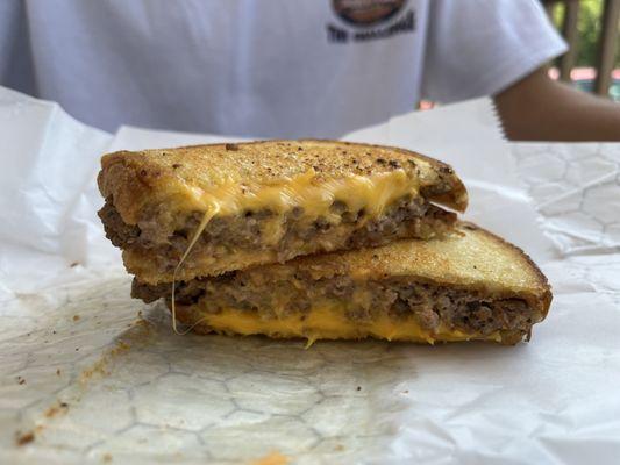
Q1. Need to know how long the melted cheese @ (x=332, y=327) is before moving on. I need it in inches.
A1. Around 3.7 in long.

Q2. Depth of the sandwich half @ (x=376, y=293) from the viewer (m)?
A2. 0.312 m or so.

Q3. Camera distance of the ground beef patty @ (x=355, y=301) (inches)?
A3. Estimated at 12.3 in.

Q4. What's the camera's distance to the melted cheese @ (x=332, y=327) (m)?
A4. It's roughly 0.315 m from the lens.

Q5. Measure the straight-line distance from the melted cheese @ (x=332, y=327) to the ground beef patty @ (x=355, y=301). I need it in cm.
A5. They're about 1.1 cm apart.

